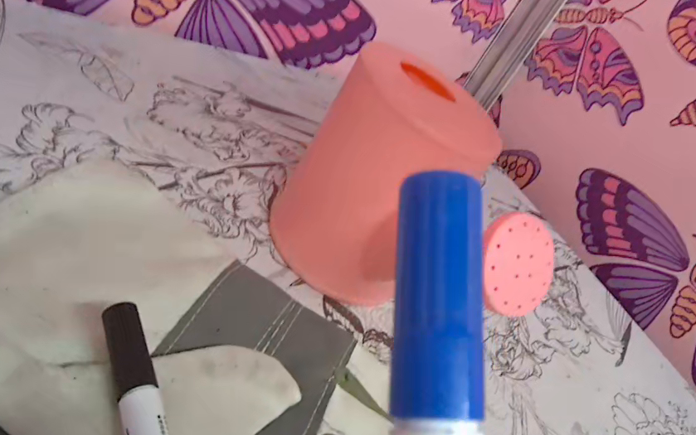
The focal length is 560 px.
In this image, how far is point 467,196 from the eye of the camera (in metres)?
0.07

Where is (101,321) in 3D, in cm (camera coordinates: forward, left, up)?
(23.1, 9.2, -3.7)

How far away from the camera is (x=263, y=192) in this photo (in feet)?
1.23

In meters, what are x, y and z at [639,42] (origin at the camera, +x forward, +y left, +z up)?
(0.572, -0.320, 0.180)

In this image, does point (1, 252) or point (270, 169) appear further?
point (270, 169)

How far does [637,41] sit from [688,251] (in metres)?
0.22

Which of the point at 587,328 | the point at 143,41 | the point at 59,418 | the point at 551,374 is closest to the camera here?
the point at 59,418

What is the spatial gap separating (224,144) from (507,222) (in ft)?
0.76

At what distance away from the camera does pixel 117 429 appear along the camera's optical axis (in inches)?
8.54

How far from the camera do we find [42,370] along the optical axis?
22.0 cm

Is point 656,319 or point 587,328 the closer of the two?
point 587,328

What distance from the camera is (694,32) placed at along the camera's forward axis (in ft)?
1.74

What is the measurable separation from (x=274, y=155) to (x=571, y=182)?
383mm

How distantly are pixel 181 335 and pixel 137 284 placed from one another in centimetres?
3.0

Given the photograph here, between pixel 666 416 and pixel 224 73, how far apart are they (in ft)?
1.46

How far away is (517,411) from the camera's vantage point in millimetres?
346

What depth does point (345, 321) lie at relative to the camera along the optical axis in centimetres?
32.8

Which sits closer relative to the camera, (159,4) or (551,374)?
(551,374)

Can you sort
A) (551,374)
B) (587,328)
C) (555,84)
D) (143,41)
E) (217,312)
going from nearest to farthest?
1. (217,312)
2. (551,374)
3. (143,41)
4. (587,328)
5. (555,84)

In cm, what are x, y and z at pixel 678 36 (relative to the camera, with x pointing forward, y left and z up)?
(54.1, -34.8, 17.9)

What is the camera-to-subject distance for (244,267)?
1.013ft

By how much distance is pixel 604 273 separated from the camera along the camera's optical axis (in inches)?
23.84

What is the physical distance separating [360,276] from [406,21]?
0.35 meters
